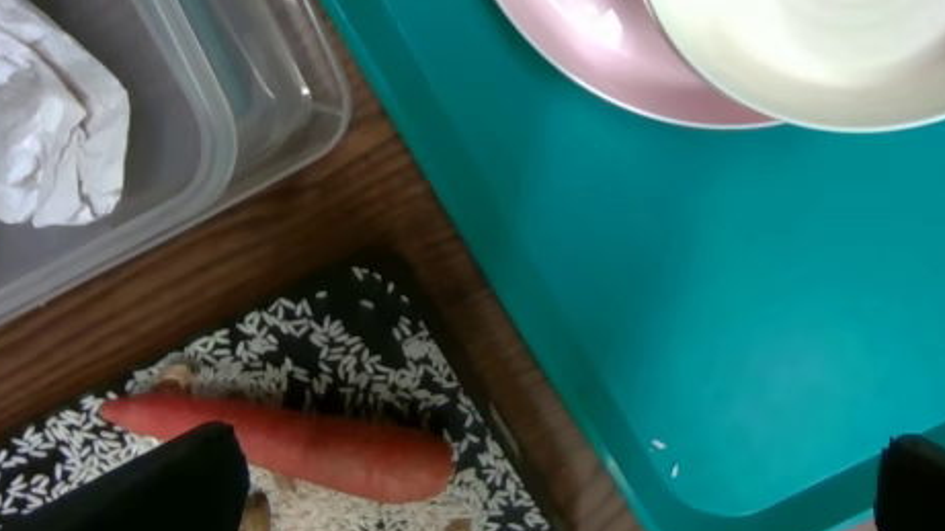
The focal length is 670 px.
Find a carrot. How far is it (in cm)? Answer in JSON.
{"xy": [378, 460], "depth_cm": 24.7}
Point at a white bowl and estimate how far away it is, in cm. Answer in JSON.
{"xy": [874, 39], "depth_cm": 20.6}
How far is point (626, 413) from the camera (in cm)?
27.4
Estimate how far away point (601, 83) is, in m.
0.22
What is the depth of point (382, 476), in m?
0.25
